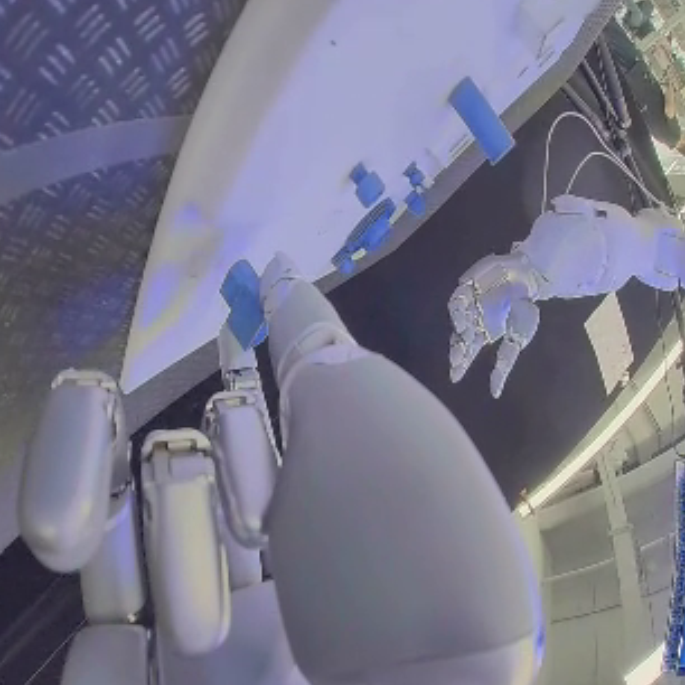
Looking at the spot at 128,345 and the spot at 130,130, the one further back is the spot at 128,345.
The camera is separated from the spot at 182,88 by two inches.
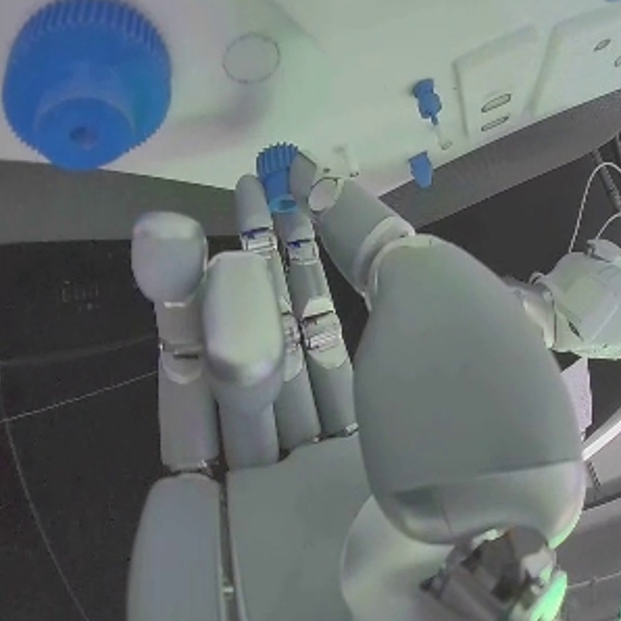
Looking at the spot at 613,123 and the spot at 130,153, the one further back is the spot at 613,123.
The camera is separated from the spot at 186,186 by seven inches.
